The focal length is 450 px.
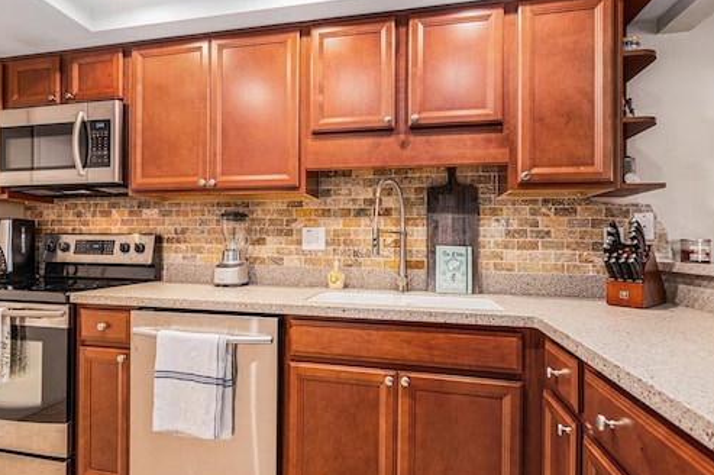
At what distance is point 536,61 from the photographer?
6.31 feet

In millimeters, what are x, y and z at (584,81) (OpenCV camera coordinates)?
(896, -617, 1897)

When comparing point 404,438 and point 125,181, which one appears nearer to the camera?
point 404,438

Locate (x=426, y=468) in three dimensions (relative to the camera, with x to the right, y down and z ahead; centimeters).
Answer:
(25, 84, 166)

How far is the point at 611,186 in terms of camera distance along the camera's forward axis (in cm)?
191

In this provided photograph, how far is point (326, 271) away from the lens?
2351mm

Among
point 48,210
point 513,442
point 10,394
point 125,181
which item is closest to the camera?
point 513,442

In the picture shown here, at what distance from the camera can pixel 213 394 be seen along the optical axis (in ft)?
5.58

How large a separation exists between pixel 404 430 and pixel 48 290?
1.67 meters

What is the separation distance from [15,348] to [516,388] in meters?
2.10

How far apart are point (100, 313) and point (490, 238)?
5.98ft

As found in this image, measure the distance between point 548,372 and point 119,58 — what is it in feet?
7.90

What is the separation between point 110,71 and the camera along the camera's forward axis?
2270mm

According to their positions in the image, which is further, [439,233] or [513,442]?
[439,233]

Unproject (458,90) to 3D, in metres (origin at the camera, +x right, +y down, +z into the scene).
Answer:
(0.42, -0.62, 1.98)

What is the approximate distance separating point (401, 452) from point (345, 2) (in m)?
1.82

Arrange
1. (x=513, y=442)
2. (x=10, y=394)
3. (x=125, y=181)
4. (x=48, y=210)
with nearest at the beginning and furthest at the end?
(x=513, y=442)
(x=10, y=394)
(x=125, y=181)
(x=48, y=210)

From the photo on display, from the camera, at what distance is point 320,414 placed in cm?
173

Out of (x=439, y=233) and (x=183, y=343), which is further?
(x=439, y=233)

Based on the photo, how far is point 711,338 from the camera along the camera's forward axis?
50.2 inches

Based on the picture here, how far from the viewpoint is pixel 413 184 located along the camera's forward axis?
2.31 meters

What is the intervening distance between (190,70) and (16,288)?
4.34 feet

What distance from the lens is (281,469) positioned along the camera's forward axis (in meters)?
1.76
